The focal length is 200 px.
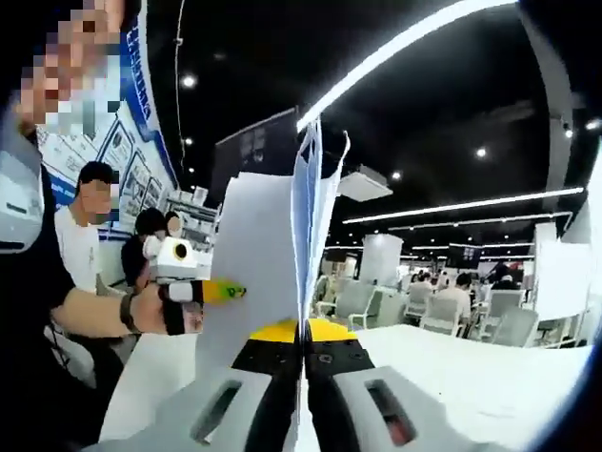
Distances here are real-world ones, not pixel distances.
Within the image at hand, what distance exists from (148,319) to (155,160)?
3678 mm

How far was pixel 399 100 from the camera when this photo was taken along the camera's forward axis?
1.82 meters

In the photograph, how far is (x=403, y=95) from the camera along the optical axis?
1.73 metres

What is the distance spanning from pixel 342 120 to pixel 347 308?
2.51 meters

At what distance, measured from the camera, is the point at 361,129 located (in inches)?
98.91

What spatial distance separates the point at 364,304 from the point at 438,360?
6.240ft

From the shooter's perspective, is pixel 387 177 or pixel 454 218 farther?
pixel 454 218

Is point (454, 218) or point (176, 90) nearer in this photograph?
point (176, 90)

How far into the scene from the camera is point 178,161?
4.12 meters

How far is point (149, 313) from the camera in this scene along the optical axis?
212mm

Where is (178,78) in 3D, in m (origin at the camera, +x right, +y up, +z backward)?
(-1.705, 2.065, -1.836)

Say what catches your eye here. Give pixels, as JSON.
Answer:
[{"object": "posters", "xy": [126, 141]}]

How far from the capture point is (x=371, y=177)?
10.279ft

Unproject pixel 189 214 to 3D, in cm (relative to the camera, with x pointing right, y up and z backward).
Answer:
(-300.6, 33.3, -481.3)

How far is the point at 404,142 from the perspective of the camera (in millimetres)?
2491

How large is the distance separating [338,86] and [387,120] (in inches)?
41.99

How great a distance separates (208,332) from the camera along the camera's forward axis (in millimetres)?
207

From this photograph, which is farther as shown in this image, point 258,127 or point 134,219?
point 134,219
